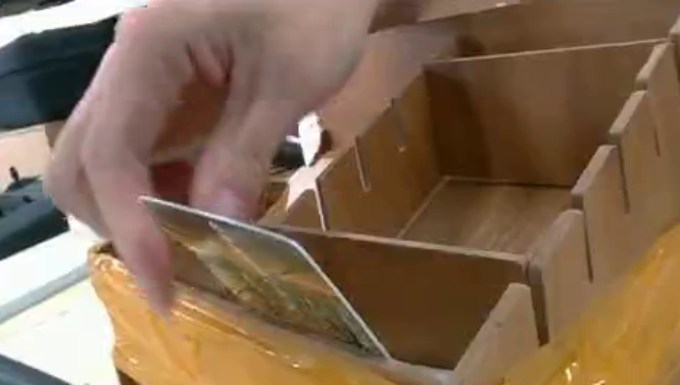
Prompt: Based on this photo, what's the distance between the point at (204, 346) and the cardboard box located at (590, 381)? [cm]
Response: Estimated: 10.7 centimetres.

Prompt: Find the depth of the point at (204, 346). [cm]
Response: Looks like 19.2 centimetres.

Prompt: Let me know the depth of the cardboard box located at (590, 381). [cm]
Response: Approximately 14.7 centimetres.

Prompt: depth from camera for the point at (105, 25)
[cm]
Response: Estimated at 71.1 centimetres.

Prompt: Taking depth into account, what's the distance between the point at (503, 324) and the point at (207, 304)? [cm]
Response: I'd say 8.8 centimetres.

